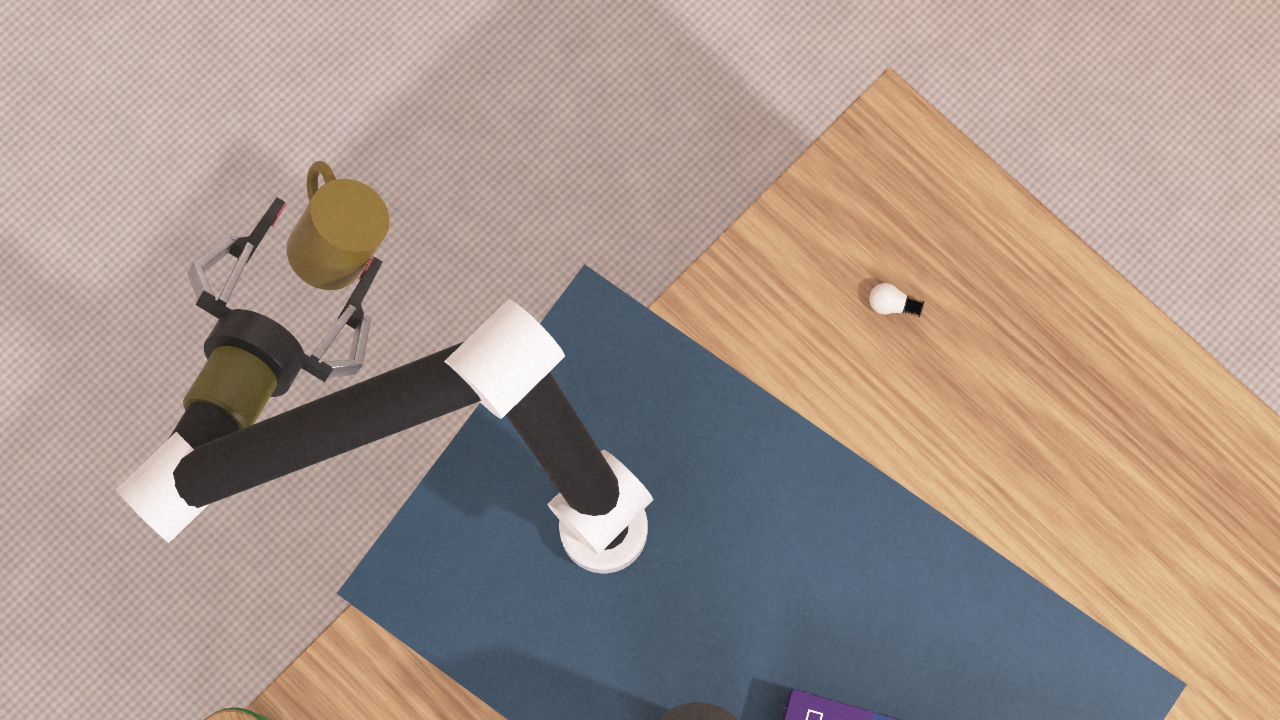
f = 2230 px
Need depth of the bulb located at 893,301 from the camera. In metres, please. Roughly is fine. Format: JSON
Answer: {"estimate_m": 2.1}
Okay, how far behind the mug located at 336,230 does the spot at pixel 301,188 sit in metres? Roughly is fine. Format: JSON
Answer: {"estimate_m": 0.9}
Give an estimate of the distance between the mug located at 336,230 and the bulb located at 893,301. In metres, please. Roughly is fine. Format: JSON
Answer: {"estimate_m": 0.5}
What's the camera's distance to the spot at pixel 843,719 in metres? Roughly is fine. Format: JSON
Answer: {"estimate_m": 1.9}
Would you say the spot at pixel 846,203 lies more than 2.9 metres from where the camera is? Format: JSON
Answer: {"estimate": false}
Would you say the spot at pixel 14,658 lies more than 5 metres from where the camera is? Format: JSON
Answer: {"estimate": false}
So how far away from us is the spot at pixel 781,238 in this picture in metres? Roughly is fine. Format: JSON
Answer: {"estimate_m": 2.1}
